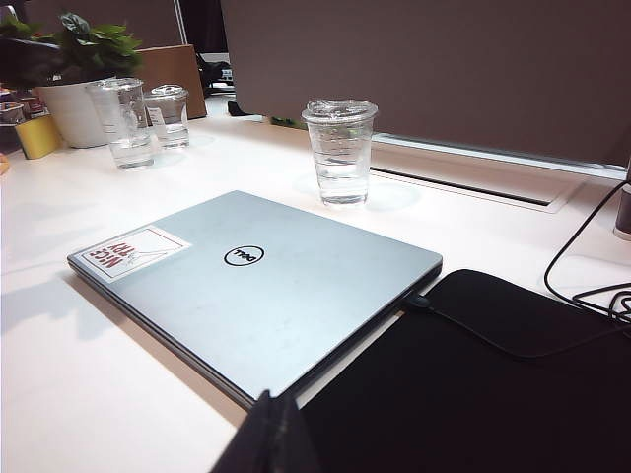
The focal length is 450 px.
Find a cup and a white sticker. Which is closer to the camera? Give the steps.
Cup: pixel (338, 123), depth ≈ 52.5 cm
White sticker: pixel (119, 256), depth ≈ 46.7 cm
Compare the depths: 46.7 < 52.5
Answer: white sticker
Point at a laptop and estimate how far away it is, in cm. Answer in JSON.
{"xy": [257, 288], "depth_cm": 39.4}
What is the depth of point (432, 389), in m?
0.292
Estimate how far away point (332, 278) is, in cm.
39.8
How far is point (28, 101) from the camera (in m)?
0.958
